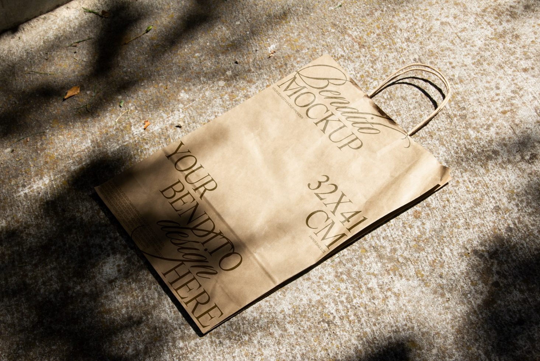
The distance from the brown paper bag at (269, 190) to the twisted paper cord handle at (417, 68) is 29.9 cm.
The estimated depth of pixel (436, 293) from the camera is 78.1 cm.
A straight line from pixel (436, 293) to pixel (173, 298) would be 36.1 cm long.
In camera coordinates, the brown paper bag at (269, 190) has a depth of 79.3 cm.
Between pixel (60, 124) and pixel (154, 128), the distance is 14.5 cm.
